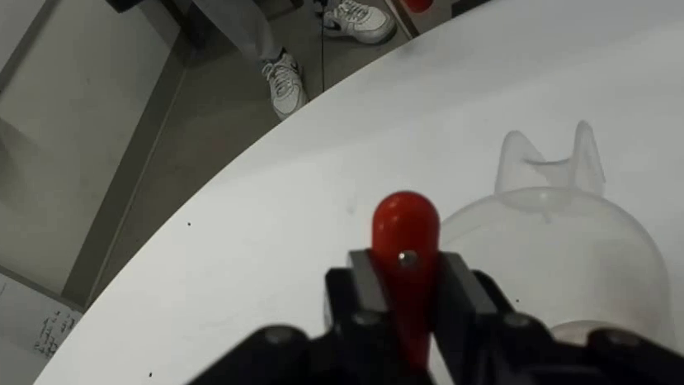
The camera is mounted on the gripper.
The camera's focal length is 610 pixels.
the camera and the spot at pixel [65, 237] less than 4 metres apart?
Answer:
yes
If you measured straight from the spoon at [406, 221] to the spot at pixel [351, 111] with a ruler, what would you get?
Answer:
~27.9 centimetres
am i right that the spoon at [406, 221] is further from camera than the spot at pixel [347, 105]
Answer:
no
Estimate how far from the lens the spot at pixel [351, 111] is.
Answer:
~43.1 centimetres
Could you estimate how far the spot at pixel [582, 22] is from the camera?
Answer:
~36.2 centimetres
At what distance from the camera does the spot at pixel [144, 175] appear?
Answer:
~203.0 centimetres
